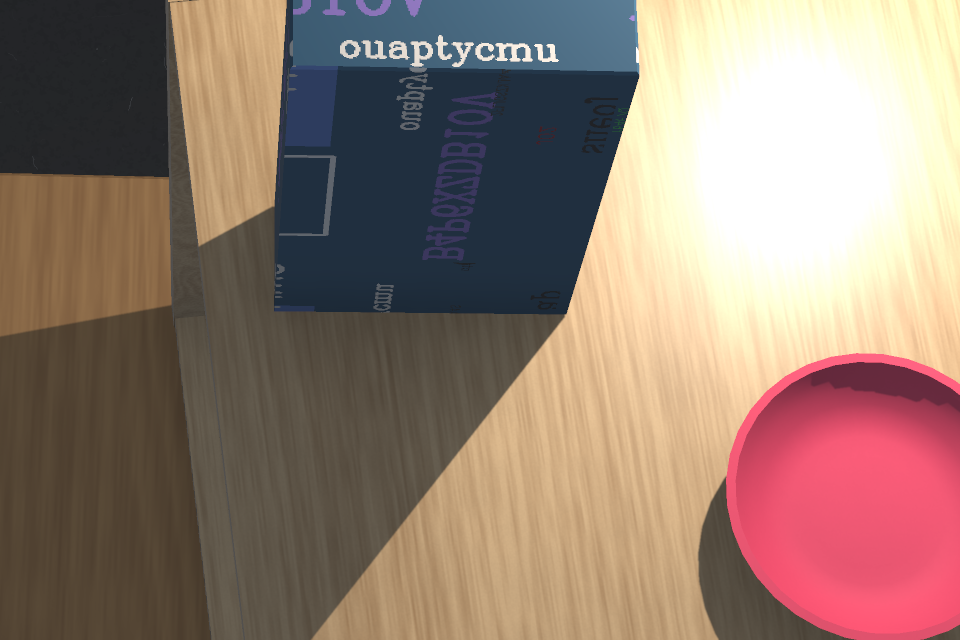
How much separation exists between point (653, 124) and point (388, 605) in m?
0.188

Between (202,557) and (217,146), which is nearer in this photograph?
(217,146)

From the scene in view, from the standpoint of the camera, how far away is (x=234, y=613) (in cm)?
122.6

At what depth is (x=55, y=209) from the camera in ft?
4.249

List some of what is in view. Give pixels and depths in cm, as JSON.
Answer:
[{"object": "bowl", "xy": [854, 496], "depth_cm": 95.9}]

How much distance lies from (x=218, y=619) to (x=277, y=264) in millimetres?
326

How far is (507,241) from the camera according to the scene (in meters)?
0.920

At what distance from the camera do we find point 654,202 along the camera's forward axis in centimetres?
99.5

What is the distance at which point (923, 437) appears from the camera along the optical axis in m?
0.967

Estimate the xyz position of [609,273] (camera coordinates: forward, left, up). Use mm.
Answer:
(984, -42, 15)

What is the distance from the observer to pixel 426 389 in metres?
0.964

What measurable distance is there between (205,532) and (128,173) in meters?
0.837

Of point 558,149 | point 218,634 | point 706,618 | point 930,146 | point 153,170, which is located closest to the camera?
point 558,149

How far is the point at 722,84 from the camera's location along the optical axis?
101.3cm

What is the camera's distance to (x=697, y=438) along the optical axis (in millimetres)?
966

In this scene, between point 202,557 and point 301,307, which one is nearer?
point 301,307

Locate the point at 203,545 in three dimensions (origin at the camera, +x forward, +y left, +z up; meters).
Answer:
(1.235, 0.112, -0.092)

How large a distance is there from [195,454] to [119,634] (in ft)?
0.262
